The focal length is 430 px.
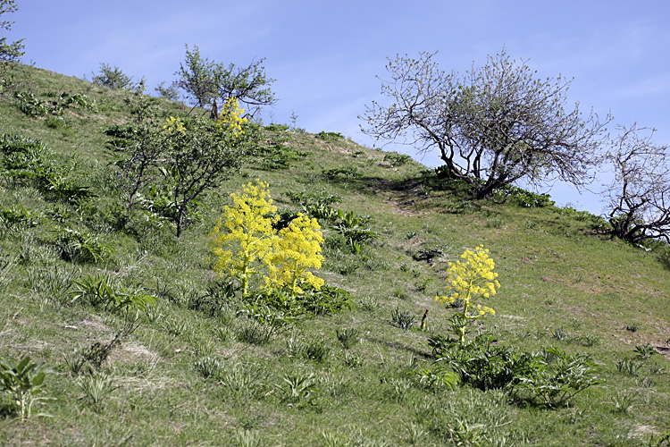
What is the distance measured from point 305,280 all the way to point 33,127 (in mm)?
15927

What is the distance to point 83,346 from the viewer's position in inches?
181

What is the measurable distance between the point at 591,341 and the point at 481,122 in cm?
1614

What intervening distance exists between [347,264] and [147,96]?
24.1 metres

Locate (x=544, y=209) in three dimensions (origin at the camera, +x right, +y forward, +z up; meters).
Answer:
(10.98, 22.48, 0.73)

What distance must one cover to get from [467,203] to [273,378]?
62.6 ft

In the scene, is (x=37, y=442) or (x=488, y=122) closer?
(x=37, y=442)

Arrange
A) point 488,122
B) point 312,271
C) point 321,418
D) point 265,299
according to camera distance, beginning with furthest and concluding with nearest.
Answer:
point 488,122 → point 312,271 → point 265,299 → point 321,418

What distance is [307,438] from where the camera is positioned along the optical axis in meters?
4.14

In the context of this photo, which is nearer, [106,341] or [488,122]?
[106,341]

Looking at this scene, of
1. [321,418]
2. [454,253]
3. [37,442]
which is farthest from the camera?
[454,253]

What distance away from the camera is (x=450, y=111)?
82.1 ft

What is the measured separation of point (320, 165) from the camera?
26.6 m

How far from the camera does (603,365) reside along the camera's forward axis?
29.5ft

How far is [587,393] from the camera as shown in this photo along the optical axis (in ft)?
23.2

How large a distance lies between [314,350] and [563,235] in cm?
1684

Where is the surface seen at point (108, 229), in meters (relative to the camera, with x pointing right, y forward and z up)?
(-5.15, 9.76, -0.13)

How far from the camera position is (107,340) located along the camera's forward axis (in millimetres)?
4930

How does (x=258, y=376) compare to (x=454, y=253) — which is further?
(x=454, y=253)

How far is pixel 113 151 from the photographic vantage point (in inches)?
705

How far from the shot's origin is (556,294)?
13828 mm

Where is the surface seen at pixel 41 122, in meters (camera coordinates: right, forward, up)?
(-12.79, 18.69, 4.38)

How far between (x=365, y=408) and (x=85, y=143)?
17860 millimetres
